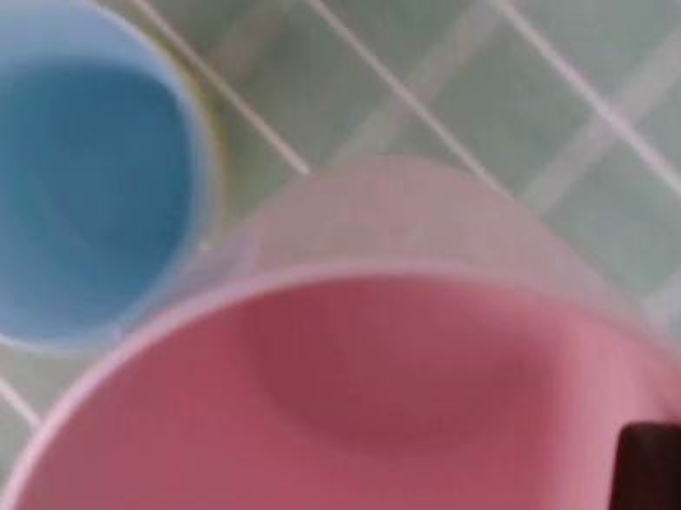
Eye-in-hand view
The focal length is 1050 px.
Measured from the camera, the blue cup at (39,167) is 30.1cm away.
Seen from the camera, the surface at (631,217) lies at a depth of 33.4cm.
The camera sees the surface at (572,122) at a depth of 33.0cm.
